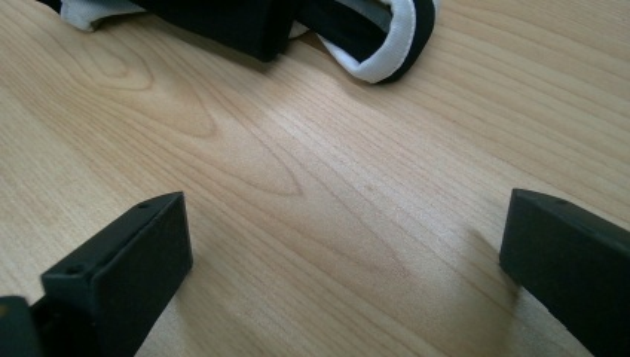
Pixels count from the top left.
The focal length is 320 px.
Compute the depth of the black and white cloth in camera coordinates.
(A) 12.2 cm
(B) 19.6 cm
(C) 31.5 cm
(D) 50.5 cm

(A)

